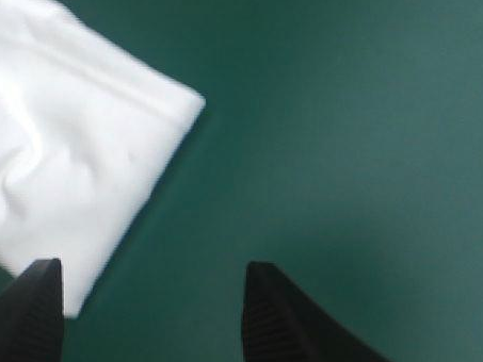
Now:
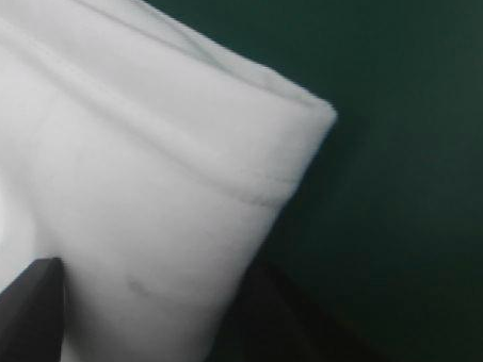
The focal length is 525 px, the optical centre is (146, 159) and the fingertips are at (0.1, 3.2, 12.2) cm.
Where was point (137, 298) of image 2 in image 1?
[131, 161]
